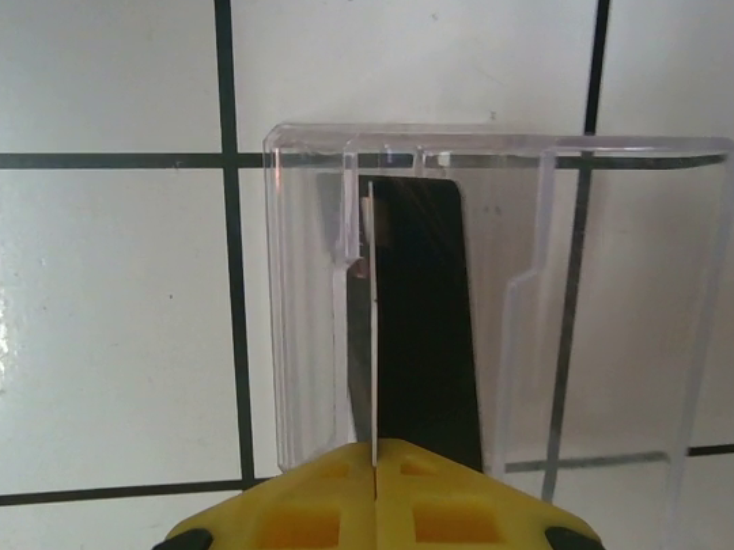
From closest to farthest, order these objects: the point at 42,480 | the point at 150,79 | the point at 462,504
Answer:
the point at 462,504 → the point at 150,79 → the point at 42,480

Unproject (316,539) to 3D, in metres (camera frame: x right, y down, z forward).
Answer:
(-0.007, 0.036, 0.072)

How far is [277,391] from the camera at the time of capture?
160 mm

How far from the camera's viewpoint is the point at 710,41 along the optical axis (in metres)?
0.149

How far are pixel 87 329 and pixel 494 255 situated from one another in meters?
0.117

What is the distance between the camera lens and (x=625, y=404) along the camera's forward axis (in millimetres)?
178

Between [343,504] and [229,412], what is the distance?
99 millimetres

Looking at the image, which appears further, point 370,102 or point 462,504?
point 370,102

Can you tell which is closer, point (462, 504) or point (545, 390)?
point (462, 504)

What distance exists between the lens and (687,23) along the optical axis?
14.7 centimetres

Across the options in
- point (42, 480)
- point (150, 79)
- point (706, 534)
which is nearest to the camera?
point (150, 79)

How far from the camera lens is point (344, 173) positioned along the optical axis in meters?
0.144

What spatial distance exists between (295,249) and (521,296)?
6.9 centimetres

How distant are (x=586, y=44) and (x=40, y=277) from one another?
161 mm

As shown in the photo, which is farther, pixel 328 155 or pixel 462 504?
pixel 328 155

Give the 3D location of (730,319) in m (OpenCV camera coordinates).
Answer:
(0.119, 0.015, 0.174)

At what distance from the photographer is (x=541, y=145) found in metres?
0.151

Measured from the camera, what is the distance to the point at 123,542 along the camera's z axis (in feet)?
0.549

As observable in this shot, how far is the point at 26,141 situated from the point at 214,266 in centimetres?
5.6

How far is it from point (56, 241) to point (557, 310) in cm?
14.5

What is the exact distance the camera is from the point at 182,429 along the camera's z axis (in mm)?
160

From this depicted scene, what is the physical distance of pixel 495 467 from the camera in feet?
0.583

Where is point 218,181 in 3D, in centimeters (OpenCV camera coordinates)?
(-4.0, -2.5, 14.2)
